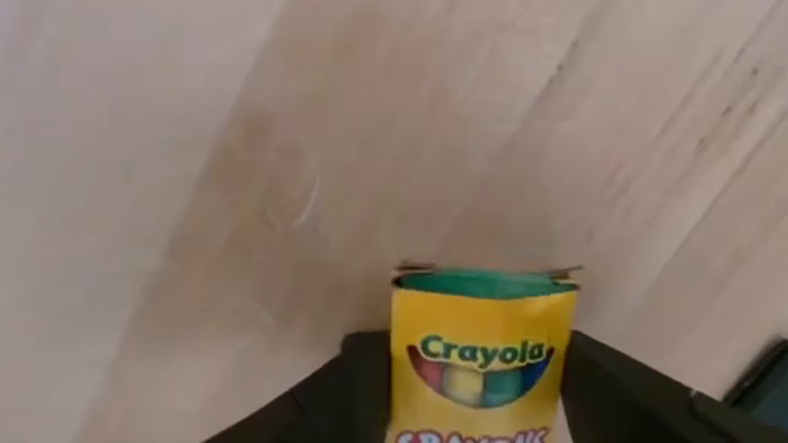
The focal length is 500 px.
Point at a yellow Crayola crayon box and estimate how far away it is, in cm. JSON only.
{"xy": [480, 321], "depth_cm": 8.3}
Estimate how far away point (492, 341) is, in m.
0.084
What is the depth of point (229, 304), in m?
0.096
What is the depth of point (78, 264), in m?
0.089
